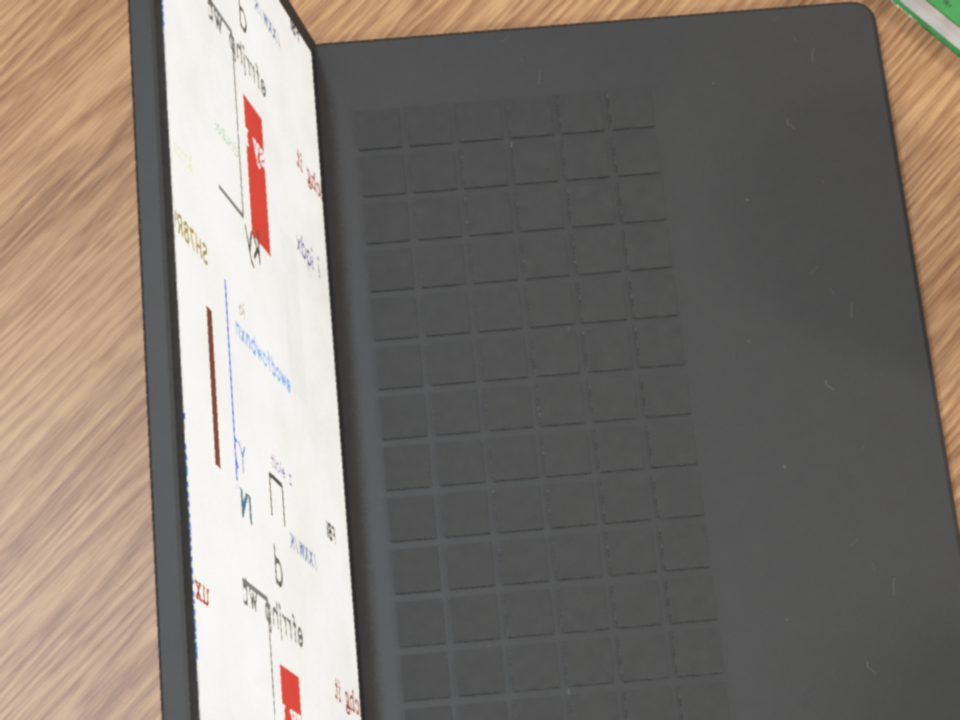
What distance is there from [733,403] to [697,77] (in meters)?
0.131

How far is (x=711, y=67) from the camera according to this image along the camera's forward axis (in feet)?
3.050

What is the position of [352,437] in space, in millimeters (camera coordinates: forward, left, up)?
(879, 46, -28)

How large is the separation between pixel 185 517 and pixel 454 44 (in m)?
0.315

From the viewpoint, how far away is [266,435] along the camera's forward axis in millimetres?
770

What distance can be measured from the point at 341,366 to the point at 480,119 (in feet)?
0.362

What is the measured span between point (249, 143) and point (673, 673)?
0.766 ft

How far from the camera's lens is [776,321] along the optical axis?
2.935ft

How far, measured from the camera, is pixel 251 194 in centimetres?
79.9

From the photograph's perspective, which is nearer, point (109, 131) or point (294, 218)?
point (294, 218)

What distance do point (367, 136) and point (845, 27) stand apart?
0.187m

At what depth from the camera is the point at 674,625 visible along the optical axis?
2.808ft

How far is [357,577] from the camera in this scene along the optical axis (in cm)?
86.1

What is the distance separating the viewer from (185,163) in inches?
28.60

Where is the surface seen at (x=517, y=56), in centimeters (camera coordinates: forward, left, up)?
(93.1, -1.4, 11.5)

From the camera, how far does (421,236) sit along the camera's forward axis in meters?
0.904

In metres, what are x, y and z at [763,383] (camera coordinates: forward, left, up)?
(0.887, -0.102, -0.008)

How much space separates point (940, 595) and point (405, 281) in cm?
22.2

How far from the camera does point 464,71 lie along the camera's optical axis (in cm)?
92.9
